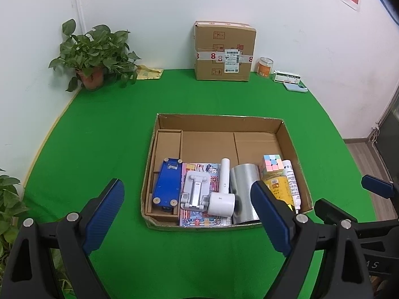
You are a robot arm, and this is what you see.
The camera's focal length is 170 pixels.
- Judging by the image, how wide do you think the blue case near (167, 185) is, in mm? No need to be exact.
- The real-world width of the blue case near (167, 185) is close to 67 mm.
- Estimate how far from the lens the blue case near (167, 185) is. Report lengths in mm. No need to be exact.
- The range from the camera to the blue case near (167, 185) is 420 mm.
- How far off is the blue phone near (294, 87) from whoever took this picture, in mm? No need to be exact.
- In this image, the depth of the blue phone near (294, 87) is roughly 837 mm.
